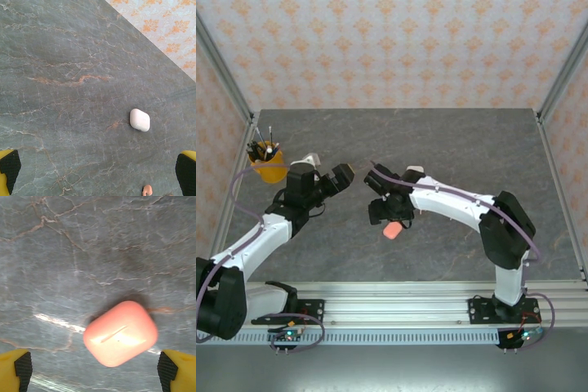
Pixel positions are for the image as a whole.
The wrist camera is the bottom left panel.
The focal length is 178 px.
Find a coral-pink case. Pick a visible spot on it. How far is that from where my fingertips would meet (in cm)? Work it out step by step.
Where the fingertips would meet: pixel (94, 357), depth: about 9.3 cm
Coral-pink case: pixel (121, 333), depth: about 14.0 cm
Ahead = object depth - fingertip depth = 14.0 - 9.3 = 4.7 cm
Right of the fingertips: about 2.1 cm
Down from the fingertips: about -0.2 cm
Distance = sqrt(ahead^2 + right^2 + down^2) = sqrt(4.7^2 + 2.1^2 + (-0.2)^2) = 5.2 cm
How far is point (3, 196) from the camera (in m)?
0.155
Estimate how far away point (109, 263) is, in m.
0.152
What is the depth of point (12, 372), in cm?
7.5
